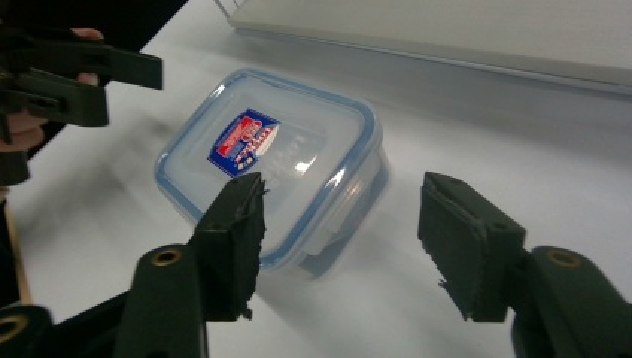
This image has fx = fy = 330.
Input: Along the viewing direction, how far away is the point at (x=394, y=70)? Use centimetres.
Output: About 22.0 cm from the camera.
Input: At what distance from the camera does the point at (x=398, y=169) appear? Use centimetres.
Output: Somewhere near 18.2 cm.
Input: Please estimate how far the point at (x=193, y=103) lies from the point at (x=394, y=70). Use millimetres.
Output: About 197 mm.
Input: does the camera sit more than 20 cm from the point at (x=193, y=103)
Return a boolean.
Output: true
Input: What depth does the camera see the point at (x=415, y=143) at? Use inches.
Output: I'd estimate 7.3 in.
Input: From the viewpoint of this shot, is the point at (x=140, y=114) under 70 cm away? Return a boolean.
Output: true
